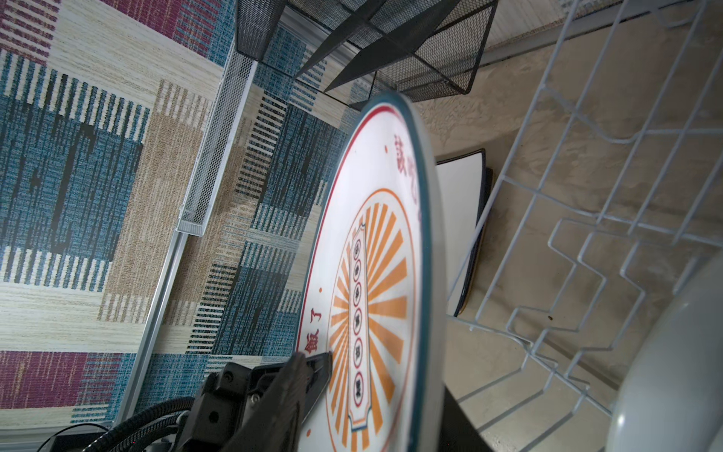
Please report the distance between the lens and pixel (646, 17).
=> Roughly 270 mm.
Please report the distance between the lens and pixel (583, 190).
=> Roughly 280 mm.
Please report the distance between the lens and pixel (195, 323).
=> Roughly 670 mm.
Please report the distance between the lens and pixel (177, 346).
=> Roughly 664 mm.
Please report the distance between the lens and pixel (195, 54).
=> Roughly 546 mm.
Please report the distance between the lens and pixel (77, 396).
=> Roughly 590 mm.
